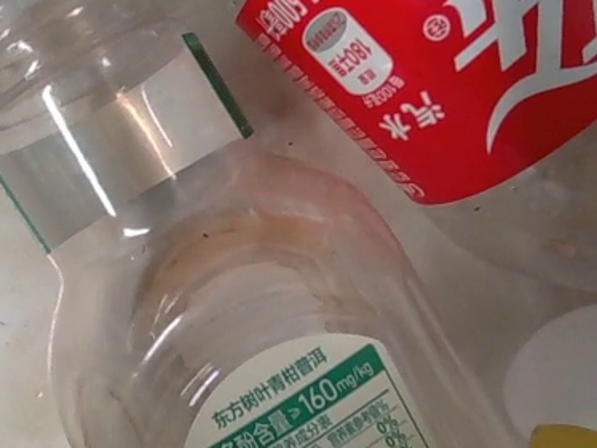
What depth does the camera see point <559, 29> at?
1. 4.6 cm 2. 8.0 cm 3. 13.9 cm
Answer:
2
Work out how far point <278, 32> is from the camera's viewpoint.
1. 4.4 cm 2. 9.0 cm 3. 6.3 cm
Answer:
2
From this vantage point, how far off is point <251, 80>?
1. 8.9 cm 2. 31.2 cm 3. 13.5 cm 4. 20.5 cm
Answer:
3
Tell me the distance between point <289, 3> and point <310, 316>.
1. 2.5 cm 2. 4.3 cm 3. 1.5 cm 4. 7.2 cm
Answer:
2
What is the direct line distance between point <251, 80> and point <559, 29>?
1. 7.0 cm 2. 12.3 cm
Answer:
1
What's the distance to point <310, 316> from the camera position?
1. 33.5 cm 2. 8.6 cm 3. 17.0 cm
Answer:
2
